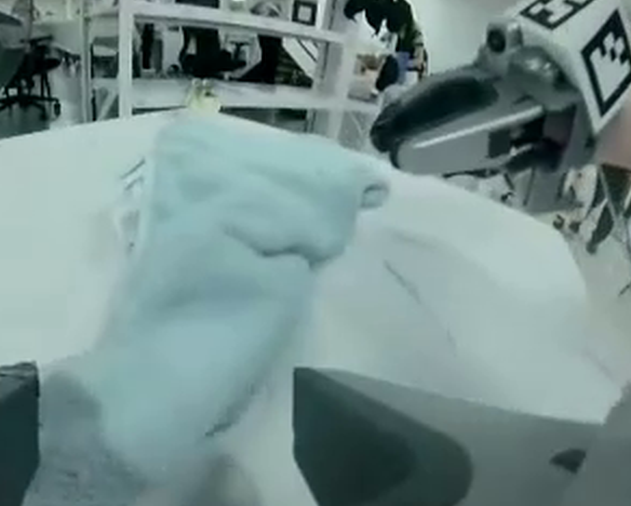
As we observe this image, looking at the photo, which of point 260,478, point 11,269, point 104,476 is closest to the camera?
point 104,476

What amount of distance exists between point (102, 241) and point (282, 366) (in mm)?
151

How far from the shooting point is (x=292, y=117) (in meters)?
2.955

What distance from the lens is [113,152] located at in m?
0.337

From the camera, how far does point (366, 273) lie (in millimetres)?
260

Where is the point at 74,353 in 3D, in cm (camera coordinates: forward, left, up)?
(12.3, 10.8, -5.3)

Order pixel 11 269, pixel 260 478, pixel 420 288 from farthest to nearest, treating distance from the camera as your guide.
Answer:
pixel 420 288
pixel 11 269
pixel 260 478

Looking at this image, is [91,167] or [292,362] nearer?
[292,362]

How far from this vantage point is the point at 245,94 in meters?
1.535

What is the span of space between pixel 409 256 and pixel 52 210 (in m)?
0.308

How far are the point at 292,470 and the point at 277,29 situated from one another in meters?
1.724

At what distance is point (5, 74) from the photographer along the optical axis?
69.2 centimetres

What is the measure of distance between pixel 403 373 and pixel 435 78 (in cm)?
21.8

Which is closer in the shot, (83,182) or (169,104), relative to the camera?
(83,182)

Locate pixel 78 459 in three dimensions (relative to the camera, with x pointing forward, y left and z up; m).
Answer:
(0.089, 0.077, -0.081)

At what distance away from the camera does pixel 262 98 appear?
155.7 centimetres

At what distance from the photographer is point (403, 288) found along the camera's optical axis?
25.8cm

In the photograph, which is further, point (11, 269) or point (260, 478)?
point (11, 269)

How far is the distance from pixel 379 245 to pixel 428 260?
4.5cm

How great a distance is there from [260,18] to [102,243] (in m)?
1.533

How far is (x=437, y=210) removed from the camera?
16.35 inches

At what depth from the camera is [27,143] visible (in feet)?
0.977

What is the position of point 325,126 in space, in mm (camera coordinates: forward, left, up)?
(2883, -131, 1102)
